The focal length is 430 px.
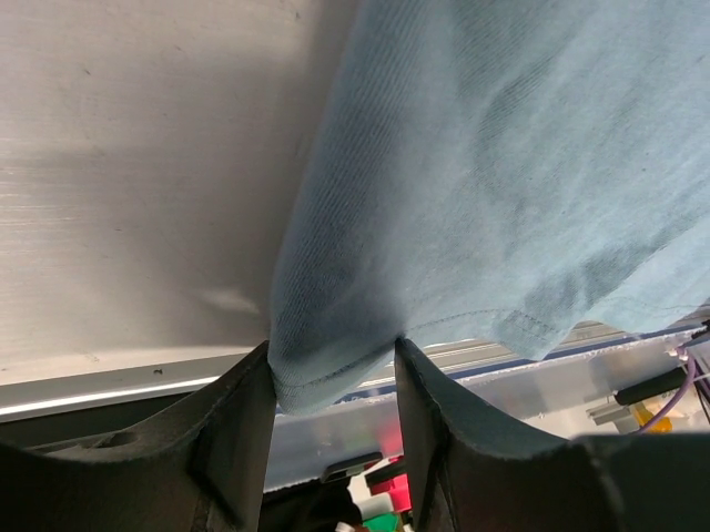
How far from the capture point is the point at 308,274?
94 mm

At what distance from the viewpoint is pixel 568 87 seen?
0.072 meters

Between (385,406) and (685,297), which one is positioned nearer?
(685,297)

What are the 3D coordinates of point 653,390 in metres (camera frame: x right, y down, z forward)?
(0.520, 0.216, 0.762)

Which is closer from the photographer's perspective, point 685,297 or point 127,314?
point 127,314

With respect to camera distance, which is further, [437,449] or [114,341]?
[114,341]

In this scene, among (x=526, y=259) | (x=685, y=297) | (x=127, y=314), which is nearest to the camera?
(x=127, y=314)

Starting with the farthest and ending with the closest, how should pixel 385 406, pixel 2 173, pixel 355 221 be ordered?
pixel 385 406
pixel 355 221
pixel 2 173

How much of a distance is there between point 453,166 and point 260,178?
36 millimetres

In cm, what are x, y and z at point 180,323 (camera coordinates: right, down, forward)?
(-5.0, 1.5, 11.8)

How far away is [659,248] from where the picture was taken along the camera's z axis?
0.450 ft

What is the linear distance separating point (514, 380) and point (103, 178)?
1.040ft

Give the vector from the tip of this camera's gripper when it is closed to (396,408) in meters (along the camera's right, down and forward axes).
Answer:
(0.032, 0.072, 0.151)

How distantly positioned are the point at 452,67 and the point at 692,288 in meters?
0.211

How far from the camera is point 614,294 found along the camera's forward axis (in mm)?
188

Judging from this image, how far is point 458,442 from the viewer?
0.060m

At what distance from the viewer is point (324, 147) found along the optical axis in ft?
0.227

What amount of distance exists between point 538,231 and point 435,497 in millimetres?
73

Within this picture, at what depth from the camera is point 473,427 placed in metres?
0.074

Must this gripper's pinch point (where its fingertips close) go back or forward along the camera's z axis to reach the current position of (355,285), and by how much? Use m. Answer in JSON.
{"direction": "back", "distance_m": 0.043}

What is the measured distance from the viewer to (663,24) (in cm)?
6.5

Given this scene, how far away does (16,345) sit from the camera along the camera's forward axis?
0.105m

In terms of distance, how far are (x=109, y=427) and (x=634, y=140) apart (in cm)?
18.7

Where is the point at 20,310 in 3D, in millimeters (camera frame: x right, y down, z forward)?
(-74, 9, 93)

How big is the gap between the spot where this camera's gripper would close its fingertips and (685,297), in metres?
0.181

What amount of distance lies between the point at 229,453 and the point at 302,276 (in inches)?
1.50

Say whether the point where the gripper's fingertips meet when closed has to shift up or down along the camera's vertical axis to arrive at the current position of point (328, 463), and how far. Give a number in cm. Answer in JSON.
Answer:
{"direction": "down", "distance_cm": 20.1}
